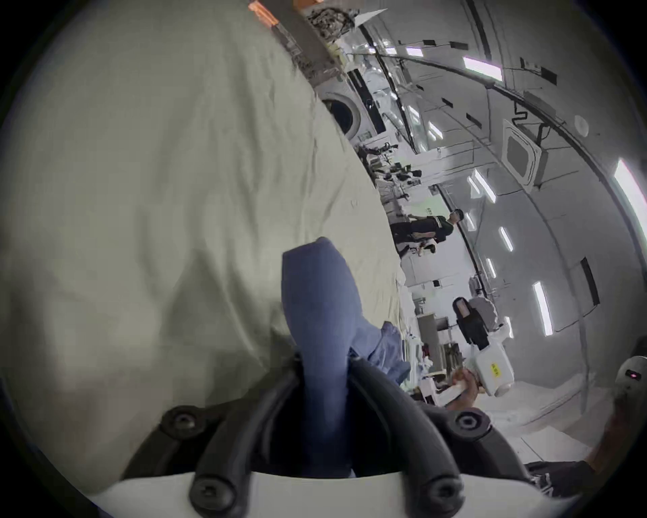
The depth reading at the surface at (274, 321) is 6.3 inches.
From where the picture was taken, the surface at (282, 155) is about 9.0 inches away.
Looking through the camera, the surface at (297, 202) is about 9.5 inches away.
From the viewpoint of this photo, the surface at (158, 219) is 3.3 inches away.
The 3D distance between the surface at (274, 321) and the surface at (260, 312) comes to 0.7 inches.
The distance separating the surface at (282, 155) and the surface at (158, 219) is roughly 7.5 inches.
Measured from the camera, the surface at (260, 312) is 5.8 inches away.
